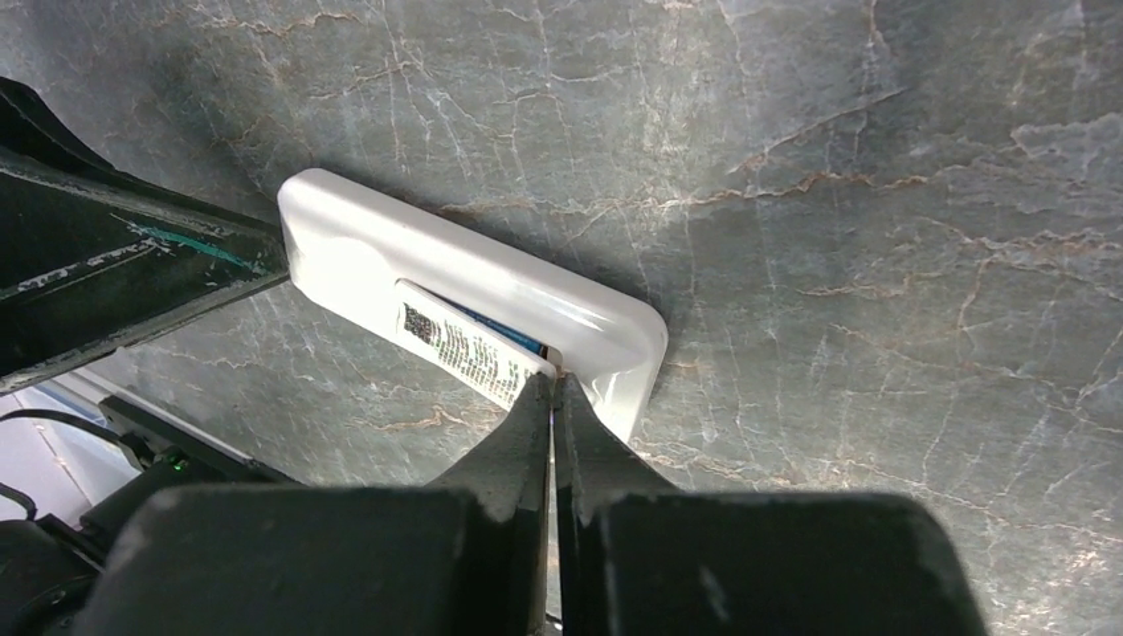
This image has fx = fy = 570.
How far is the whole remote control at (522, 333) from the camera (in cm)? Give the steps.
True span ≈ 12.4 cm
Edges: (284, 234), (652, 388)
Span in the image = √((652 − 284)² + (388 − 234)²) = 399 px
Depth = focal length × true span ÷ span in the image = 570 × 12.4 ÷ 399 = 17.7 cm
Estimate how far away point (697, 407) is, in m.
0.168
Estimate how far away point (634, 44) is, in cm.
12.4
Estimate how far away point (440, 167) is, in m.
0.166
